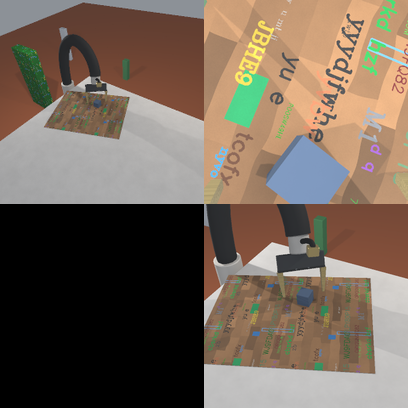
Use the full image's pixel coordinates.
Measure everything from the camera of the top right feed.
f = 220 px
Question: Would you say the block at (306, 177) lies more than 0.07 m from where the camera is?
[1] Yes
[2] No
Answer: 1

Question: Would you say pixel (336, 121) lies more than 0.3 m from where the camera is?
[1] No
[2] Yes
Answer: 1

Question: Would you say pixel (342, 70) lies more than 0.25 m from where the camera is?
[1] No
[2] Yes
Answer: 1

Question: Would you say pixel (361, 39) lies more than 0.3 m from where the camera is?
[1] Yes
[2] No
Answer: 2

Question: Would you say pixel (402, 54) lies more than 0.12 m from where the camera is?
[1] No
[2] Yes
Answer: 2

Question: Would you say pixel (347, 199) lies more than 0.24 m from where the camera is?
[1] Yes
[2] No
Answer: 2

